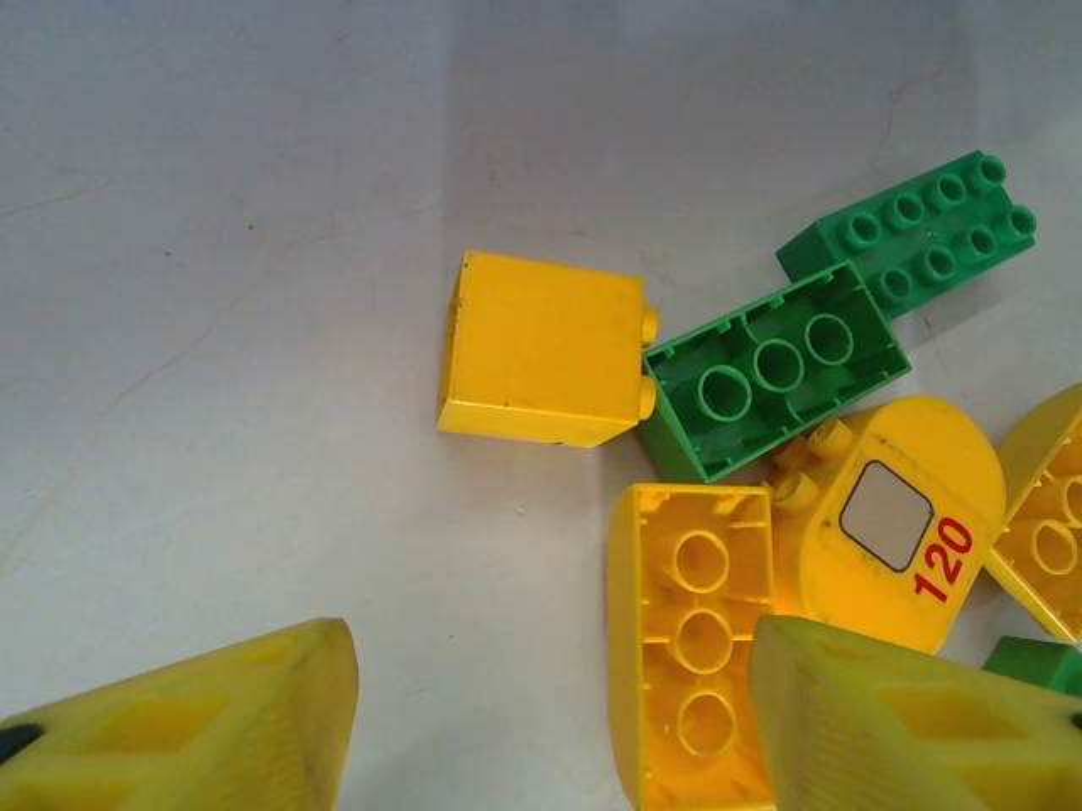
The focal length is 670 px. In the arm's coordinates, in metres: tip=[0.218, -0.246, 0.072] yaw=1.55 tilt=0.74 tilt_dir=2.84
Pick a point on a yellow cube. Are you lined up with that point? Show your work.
Yellow cube: pixel (541, 347)
Where the gripper would land, going straight down: (488, 626)
Offset right in the image ≈ 0.005 m
Offset up in the image ≈ 0.054 m
Image right, in the arm's axes = (cos(yaw), sin(yaw)) = (cos(1.55), sin(1.55)) = (0.021, 1.000)
Image up, in the arm's axes = (-sin(yaw), cos(yaw)) = (-1.000, 0.021)
Move = offset right × image right + offset up × image up = 0.005 × (0.021, 1.000) + 0.054 × (-1.000, 0.021) = (-0.054, 0.006) m
Goal = tip + move = (0.218, -0.246) + (-0.054, 0.006) = (0.164, -0.240) m
Distance to move = √((-0.054)² + 0.006²) = 0.054 m
Lined up (within 0.02 m)? 0.054 ≥ 0.02, so no
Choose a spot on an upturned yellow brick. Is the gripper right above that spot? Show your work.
Upturned yellow brick: pixel (694, 634)
Where the gripper would land, going straight down: (488, 626)
Offset right in the image ≈ 0.040 m
Offset up in the image ≈ -0.001 m
Image right, in the arm's axes = (cos(yaw), sin(yaw)) = (cos(1.55), sin(1.55)) = (0.021, 1.000)
Image up, in the arm's axes = (-sin(yaw), cos(yaw)) = (-1.000, 0.021)
Move = offset right × image right + offset up × image up = 0.040 × (0.021, 1.000) + (-0.001) × (-1.000, 0.021) = (0.002, 0.040) m
Goal = tip + move = (0.218, -0.246) + (0.002, 0.040) = (0.220, -0.206) m
Distance to move = √(0.002² + 0.040²) = 0.040 m
Lined up (within 0.02 m)? 0.040 ≥ 0.02, so no
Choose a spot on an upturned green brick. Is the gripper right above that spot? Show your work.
Upturned green brick: pixel (778, 381)
Where the gripper would land, going straight down: (488, 626)
Offset right in the image ≈ 0.066 m
Offset up in the image ≈ 0.055 m
Image right, in the arm's axes = (cos(yaw), sin(yaw)) = (cos(1.55), sin(1.55)) = (0.021, 1.000)
Image up, in the arm's axes = (-sin(yaw), cos(yaw)) = (-1.000, 0.021)
Move = offset right × image right + offset up × image up = 0.066 × (0.021, 1.000) + 0.055 × (-1.000, 0.021) = (-0.054, 0.067) m
Goal = tip + move = (0.218, -0.246) + (-0.054, 0.067) = (0.164, -0.179) m
Distance to move = √((-0.054)² + 0.067²) = 0.086 m
Lined up (within 0.02 m)? 0.086 ≥ 0.02, so no
